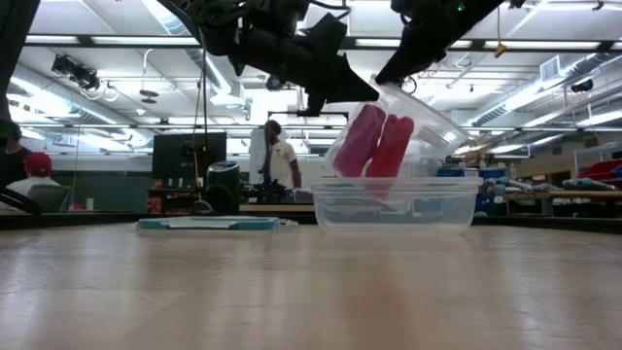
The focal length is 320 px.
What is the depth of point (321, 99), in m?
0.555
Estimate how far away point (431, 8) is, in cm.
36.2
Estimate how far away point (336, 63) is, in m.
0.438
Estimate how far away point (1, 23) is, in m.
0.386
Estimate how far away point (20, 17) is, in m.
0.406
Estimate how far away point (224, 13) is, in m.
0.429
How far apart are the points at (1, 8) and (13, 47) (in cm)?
4.4
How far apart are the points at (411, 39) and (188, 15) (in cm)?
30.0
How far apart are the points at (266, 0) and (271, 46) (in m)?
0.078
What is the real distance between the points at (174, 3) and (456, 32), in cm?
36.7
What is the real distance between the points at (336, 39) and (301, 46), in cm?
8.7
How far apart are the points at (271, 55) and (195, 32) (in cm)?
11.6
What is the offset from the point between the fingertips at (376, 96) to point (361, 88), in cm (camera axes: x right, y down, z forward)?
-2.5, -0.8, -1.2
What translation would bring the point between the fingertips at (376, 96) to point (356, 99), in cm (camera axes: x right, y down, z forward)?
-3.0, 0.4, 0.0
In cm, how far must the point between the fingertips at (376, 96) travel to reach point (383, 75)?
3.2
